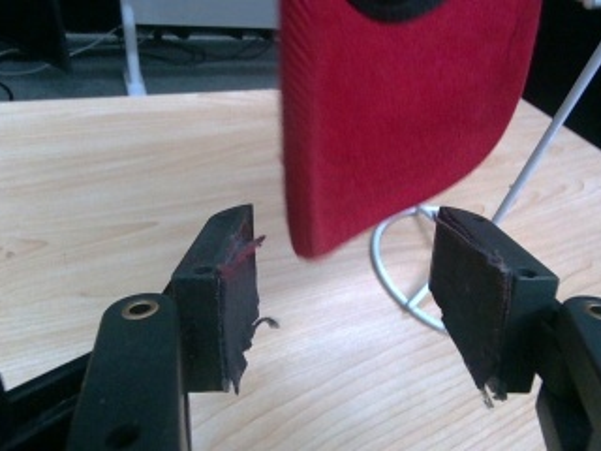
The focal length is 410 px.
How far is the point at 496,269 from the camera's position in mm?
75

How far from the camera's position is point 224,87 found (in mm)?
1694

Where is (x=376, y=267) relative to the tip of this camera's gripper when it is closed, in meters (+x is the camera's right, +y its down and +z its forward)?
(0.046, 0.024, 0.194)

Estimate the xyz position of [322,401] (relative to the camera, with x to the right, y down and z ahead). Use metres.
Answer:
(0.012, 0.099, 0.228)

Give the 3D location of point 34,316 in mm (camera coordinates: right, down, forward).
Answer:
(-152, 52, 235)

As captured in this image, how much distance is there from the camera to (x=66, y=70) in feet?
4.54

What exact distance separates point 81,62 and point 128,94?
1.069 ft

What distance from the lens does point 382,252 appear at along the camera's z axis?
12.70 inches

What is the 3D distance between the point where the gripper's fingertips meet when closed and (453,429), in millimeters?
175

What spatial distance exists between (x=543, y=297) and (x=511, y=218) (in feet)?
1.16

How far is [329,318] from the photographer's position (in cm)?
26.9

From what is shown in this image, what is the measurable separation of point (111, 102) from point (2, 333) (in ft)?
0.85

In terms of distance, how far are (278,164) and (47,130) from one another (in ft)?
0.67

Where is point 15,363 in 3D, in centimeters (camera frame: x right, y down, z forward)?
(-14.9, 7.2, 21.4)

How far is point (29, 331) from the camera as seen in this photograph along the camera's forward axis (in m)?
0.23

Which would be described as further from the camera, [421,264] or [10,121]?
[10,121]

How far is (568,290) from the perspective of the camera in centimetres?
32.9

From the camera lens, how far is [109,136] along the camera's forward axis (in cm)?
37.0

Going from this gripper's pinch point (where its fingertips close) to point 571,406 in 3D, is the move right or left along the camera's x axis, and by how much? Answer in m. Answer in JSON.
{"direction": "right", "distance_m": 0.033}

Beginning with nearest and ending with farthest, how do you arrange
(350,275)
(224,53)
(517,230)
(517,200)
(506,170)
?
(350,275), (517,230), (517,200), (506,170), (224,53)

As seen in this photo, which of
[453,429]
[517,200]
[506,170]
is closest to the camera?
[453,429]

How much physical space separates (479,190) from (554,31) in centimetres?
116.5

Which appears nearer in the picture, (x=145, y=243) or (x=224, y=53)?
(x=145, y=243)

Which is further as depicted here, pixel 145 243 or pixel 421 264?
pixel 421 264

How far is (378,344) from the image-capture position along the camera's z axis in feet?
0.85

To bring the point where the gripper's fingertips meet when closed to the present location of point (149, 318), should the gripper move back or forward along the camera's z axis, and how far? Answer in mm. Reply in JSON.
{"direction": "back", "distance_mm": 46}

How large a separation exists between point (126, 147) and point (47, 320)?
0.18m
